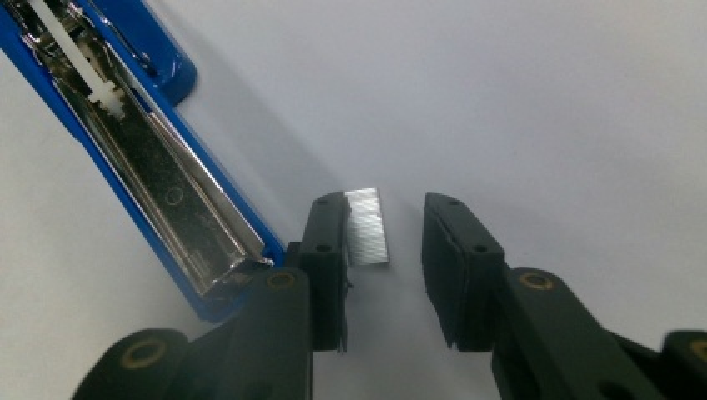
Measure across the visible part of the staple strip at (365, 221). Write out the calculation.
Actual size ≈ 2.5 cm
Endpoints: (362, 189), (369, 263)
Apparent size = √((369 - 362)² + (263 - 189)²) = 74 px
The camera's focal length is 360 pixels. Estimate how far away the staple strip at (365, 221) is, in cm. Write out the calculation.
Depth = focal length × actual size / apparent size = 360 × 2.5 / 74 = 12.2 cm
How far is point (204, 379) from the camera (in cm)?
5.4
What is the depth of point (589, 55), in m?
0.127
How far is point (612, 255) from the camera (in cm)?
11.3
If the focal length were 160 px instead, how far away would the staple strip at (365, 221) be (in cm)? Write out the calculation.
Depth = focal length × actual size / apparent size = 160 × 2.5 / 74 = 5.4 cm
